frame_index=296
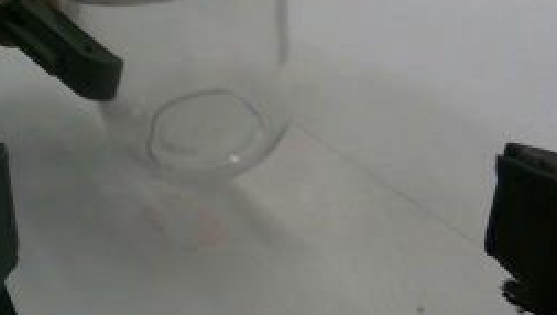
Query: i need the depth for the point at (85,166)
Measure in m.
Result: Somewhere near 0.315 m.
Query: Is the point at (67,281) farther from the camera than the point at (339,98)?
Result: Nope
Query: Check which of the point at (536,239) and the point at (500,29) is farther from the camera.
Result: the point at (500,29)
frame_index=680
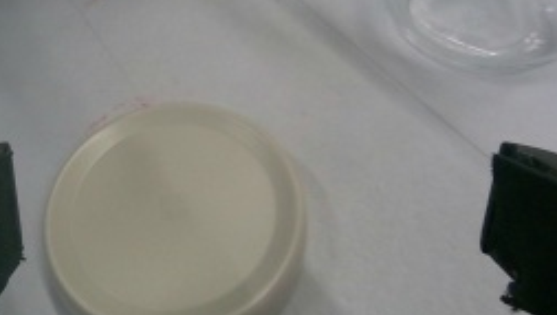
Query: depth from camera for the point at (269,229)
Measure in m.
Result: Around 0.144 m.
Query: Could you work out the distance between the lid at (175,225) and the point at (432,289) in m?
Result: Estimated: 0.082 m.
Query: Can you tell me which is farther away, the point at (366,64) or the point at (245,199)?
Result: The point at (366,64) lies farther out.
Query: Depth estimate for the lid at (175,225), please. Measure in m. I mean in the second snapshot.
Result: Roughly 0.142 m from the viewpoint.
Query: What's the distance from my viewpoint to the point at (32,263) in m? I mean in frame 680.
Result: That's 0.152 m.
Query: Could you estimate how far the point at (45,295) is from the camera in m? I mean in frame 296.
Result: I'd estimate 0.247 m.
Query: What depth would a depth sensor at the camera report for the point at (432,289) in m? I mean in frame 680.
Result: Around 0.159 m.
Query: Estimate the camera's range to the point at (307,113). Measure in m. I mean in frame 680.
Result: Looks like 0.194 m.
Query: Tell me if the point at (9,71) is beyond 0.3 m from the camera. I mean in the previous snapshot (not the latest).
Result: Yep
